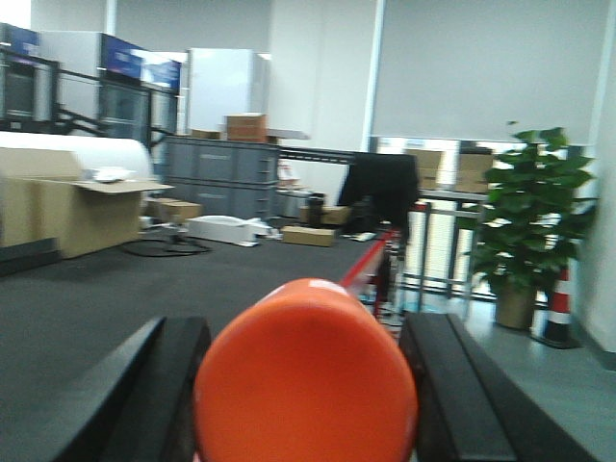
(1) Point to a larger orange cylinder. Write "absent" for anything that's not in the picture.
Solution: column 306, row 376
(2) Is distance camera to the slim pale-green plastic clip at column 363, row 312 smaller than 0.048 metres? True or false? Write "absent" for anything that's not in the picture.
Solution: absent
